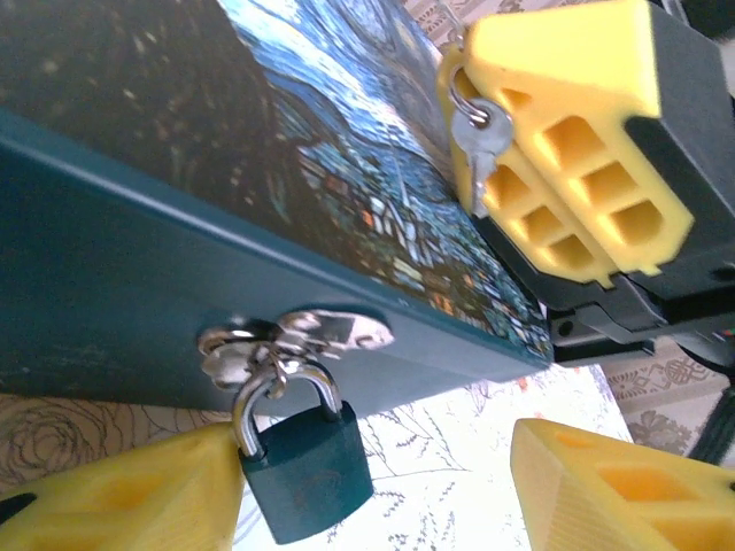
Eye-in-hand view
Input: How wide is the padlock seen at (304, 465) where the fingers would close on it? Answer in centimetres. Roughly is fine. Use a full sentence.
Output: Width-wise, the padlock seen at (304, 465) comes in at 2 centimetres.
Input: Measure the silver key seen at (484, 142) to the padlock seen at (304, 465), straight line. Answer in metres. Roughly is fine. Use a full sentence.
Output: The Euclidean distance from the silver key seen at (484, 142) to the padlock seen at (304, 465) measures 0.08 metres.
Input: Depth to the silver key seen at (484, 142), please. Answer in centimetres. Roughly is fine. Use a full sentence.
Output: The distance from the camera to the silver key seen at (484, 142) is 10 centimetres.
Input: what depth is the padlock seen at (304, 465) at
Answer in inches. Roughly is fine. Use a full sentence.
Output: The padlock seen at (304, 465) lies at roughly 3 inches from the camera.
